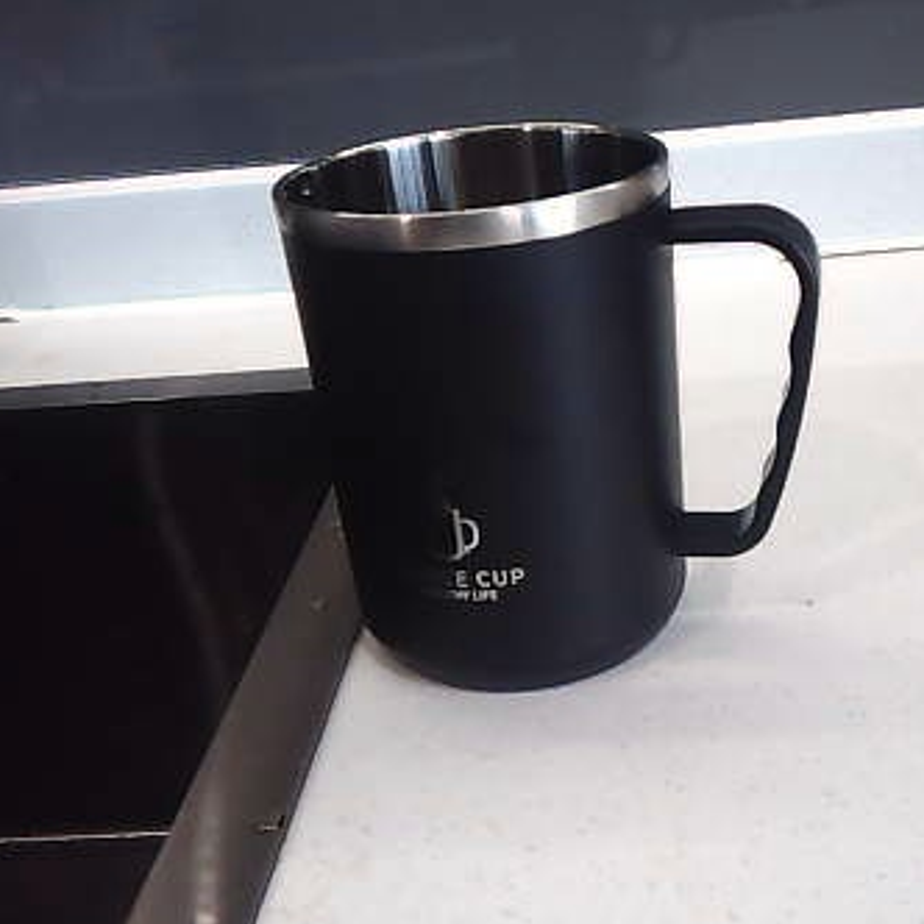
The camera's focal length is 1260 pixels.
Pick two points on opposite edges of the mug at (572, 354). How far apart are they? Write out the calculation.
Actual size ≈ 12.9 cm
Opposite edges: (523, 122), (635, 650)
Apparent size = √((635 − 523)² + (650 − 122)²) = 540 px
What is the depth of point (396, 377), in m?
0.25
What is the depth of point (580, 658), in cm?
29.4
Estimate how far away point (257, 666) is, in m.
0.31
